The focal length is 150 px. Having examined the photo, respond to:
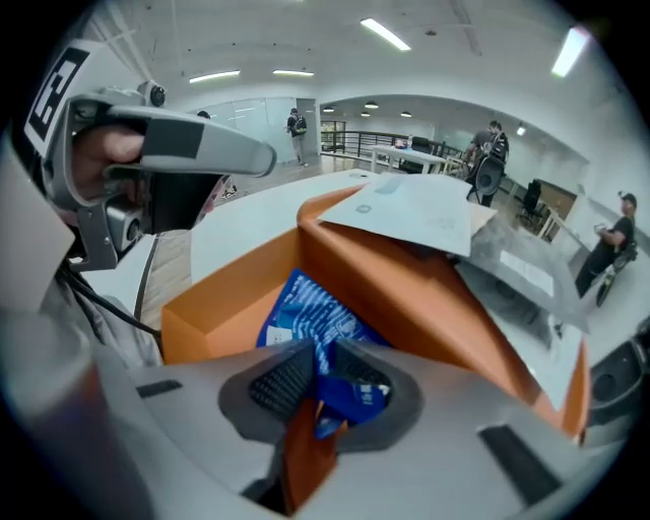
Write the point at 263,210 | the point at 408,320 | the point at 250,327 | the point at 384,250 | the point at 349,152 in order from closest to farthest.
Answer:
1. the point at 408,320
2. the point at 384,250
3. the point at 250,327
4. the point at 263,210
5. the point at 349,152

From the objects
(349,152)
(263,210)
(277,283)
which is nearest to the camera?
(277,283)

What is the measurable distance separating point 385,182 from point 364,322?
12.8 centimetres

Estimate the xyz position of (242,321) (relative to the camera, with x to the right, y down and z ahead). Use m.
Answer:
(-0.073, 0.050, 0.119)

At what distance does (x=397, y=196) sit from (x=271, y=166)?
0.09 m

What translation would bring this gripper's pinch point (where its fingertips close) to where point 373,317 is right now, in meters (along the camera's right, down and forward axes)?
(0.039, -0.016, -0.006)

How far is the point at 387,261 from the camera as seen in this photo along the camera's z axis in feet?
0.28

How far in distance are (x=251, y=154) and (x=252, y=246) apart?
15.7 cm

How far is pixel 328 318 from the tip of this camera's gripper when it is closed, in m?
0.02

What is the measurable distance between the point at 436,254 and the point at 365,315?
2.49 inches

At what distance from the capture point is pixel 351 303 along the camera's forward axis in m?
0.11

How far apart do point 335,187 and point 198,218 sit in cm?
35.3

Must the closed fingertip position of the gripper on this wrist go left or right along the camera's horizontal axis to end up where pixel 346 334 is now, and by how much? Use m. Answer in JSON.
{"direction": "right", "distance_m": 0.023}

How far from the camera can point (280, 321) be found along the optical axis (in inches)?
4.65

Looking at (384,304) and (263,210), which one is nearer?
(384,304)

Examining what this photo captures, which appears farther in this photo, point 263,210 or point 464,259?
point 263,210

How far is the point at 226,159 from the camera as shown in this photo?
0.07 metres

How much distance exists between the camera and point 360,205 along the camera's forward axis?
11.2cm

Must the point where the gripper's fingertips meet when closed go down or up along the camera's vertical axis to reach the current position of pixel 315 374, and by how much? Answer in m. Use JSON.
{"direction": "down", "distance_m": 0.032}

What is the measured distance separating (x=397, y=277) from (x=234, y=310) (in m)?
0.13

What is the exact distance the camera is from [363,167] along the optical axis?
3.56 metres

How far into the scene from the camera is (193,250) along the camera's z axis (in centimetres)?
21.2

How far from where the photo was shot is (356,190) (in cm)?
14.0

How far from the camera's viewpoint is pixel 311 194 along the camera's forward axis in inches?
13.78

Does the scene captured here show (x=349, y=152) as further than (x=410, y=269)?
Yes

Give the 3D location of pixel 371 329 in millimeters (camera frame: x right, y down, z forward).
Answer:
(34, 51, 110)

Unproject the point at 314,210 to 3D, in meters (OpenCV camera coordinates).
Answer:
(-0.010, -0.044, 0.122)
